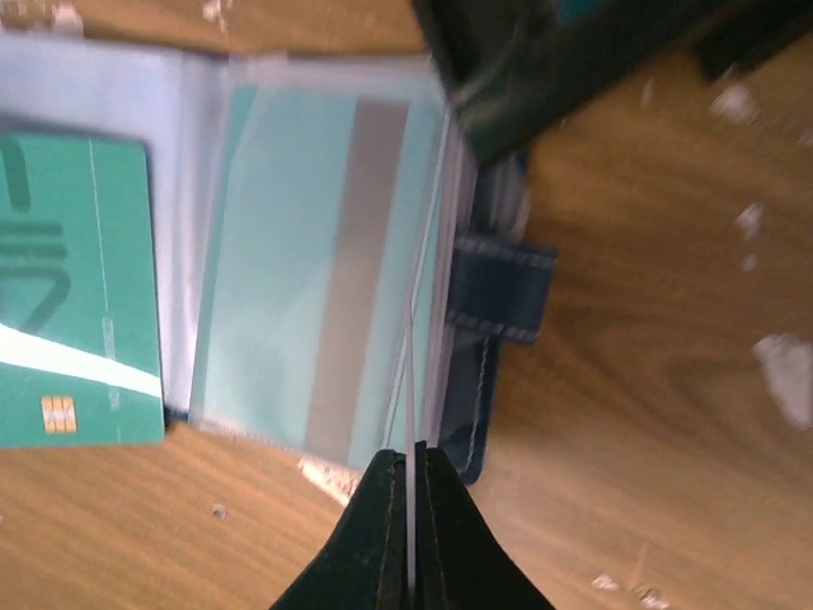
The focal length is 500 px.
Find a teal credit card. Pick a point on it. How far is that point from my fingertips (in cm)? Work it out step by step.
Where the fingertips would meet: at (411, 477), depth ≈ 9.6 cm
Teal credit card: at (80, 365), depth ≈ 13.8 cm
Forward = object depth − fingertip depth = 13.8 − 9.6 = 4.2 cm
Right of the fingertips ≈ -9.3 cm
Down from the fingertips ≈ -1.7 cm
Distance = √(forward² + right² + down²) = √(4.2² + (-9.3)² + (-1.7)²) = 10.3 cm
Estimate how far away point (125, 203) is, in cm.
12.8
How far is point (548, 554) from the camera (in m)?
0.131
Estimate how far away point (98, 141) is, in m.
0.125
